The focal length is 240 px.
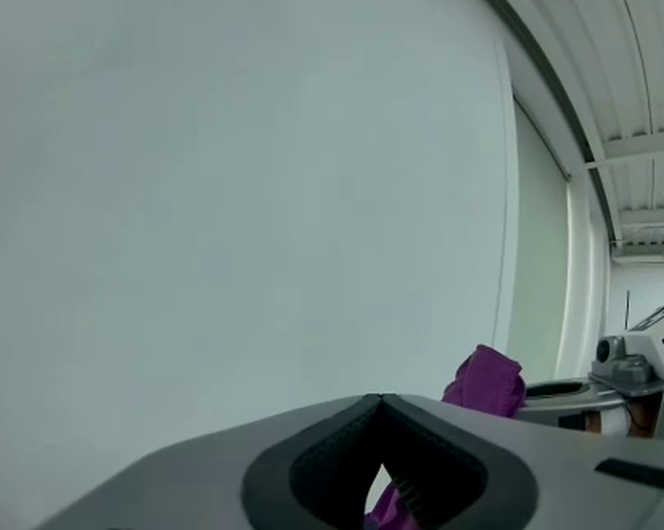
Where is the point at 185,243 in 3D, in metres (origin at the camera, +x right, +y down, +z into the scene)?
(-0.179, -0.028, 0.285)

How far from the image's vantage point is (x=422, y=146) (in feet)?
1.504

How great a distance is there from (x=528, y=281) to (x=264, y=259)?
52.67 inches

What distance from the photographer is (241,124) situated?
1.031ft

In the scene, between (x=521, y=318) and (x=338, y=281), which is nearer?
(x=338, y=281)

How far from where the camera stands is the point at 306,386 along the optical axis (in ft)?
1.116

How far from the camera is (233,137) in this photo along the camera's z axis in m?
0.310

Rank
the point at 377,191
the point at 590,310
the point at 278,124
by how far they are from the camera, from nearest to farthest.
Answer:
1. the point at 278,124
2. the point at 377,191
3. the point at 590,310

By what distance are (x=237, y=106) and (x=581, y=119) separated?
2.328 m

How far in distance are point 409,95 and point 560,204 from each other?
193.8 centimetres

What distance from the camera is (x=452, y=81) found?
1.722 ft

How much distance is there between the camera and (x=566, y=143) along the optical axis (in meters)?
1.305

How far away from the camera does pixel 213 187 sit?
11.79 inches

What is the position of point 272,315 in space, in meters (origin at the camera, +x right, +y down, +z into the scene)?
(-0.082, 0.068, 0.327)

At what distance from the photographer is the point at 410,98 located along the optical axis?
45.2cm

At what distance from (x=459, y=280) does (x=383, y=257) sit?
0.225 metres

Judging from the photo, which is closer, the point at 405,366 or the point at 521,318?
the point at 405,366

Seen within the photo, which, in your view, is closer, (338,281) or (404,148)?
(338,281)

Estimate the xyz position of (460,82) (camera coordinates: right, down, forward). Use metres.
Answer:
(0.342, -0.535, 0.543)

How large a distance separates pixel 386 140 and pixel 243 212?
28.8 centimetres

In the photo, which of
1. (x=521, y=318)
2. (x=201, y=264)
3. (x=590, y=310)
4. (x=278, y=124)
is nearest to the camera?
(x=201, y=264)

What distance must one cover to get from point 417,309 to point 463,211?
0.272m

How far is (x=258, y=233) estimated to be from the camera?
32.3 centimetres
